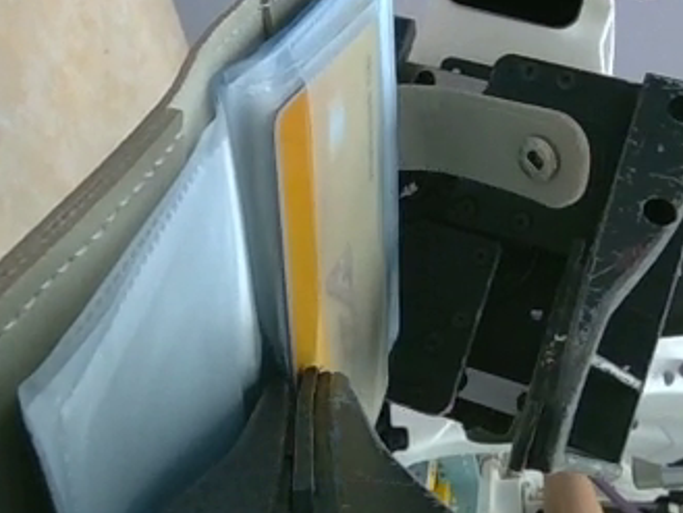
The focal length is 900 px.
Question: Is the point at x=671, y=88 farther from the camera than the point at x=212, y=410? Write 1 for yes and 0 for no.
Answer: 1

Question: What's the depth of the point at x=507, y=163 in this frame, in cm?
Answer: about 23.7 centimetres

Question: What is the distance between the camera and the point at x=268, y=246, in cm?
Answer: about 13.7 centimetres

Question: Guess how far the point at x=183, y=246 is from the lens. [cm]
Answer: about 11.5 centimetres

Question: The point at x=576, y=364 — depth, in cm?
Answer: about 17.3 centimetres

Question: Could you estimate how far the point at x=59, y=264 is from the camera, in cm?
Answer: about 9.8 centimetres

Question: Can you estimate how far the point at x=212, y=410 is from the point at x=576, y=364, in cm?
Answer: about 7.9 centimetres

